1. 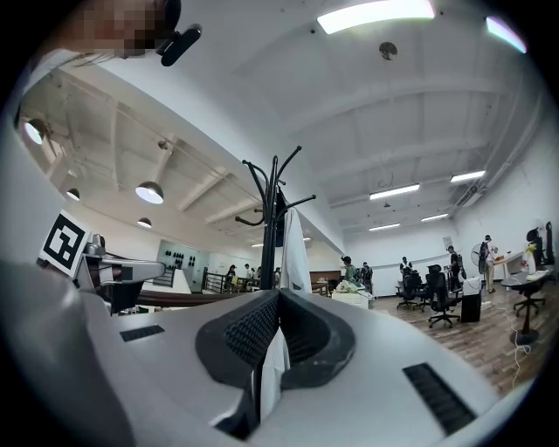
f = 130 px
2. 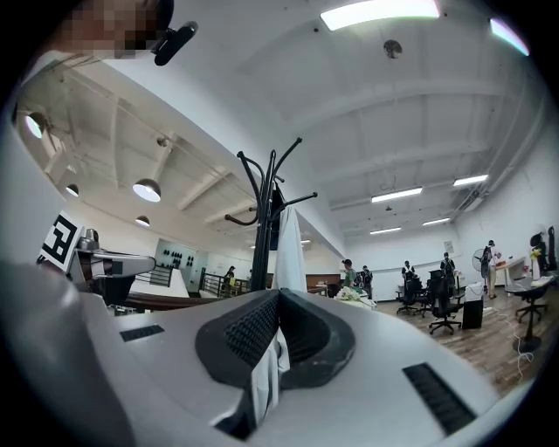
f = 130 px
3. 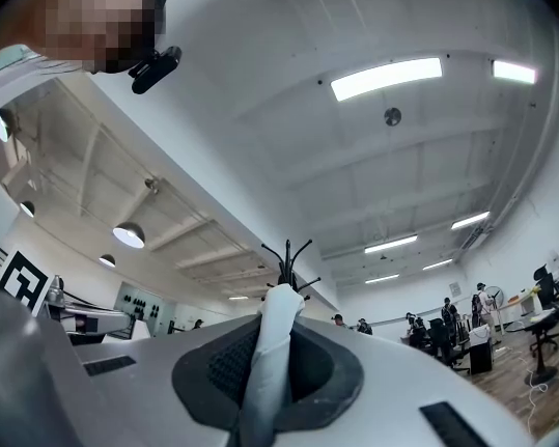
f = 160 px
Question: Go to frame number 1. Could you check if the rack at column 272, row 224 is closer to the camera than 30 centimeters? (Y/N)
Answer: N

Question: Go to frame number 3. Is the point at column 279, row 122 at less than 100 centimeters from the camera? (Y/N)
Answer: N

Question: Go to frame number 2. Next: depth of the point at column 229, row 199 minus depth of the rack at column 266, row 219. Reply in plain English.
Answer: The extra depth of the point at column 229, row 199 over the rack at column 266, row 219 is 408 centimeters.

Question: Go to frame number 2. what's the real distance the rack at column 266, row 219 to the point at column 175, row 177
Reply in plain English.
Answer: Straight-line distance, the rack at column 266, row 219 to the point at column 175, row 177: 463 centimeters.

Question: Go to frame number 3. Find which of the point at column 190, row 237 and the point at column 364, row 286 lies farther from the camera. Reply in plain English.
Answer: Comparing the point at column 364, row 286 and the point at column 190, row 237, the more distant object is the point at column 364, row 286.

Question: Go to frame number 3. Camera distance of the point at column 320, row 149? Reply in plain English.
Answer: The point at column 320, row 149 lies at roughly 248 centimeters from the camera.

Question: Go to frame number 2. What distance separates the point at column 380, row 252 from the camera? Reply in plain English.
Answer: Relative to the camera, the point at column 380, row 252 sits at a depth of 465 centimeters.

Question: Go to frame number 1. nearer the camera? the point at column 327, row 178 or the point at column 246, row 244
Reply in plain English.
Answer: Of the point at column 246, row 244 and the point at column 327, row 178, the one nearer the lens is the point at column 327, row 178.

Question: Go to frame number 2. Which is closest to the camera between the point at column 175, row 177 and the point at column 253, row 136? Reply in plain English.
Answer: In the comparison between the point at column 175, row 177 and the point at column 253, row 136, the closer to the camera is the point at column 253, row 136.

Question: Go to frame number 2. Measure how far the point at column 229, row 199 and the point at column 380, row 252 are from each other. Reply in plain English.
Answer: The vector from the point at column 229, row 199 to the point at column 380, row 252 has a length of 637 centimeters.

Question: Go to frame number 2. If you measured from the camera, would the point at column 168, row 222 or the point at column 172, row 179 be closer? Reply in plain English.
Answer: In the depth comparison of the point at column 168, row 222 and the point at column 172, row 179, the closer one is the point at column 172, row 179.

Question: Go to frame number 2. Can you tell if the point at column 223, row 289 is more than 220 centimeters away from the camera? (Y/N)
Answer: Y

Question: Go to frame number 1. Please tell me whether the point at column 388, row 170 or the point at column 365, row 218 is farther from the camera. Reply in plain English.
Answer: Of the point at column 388, row 170 and the point at column 365, row 218, the one with the larger depth is the point at column 365, row 218.

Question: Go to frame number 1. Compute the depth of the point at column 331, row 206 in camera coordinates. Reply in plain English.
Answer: Relative to the camera, the point at column 331, row 206 sits at a depth of 424 centimeters.

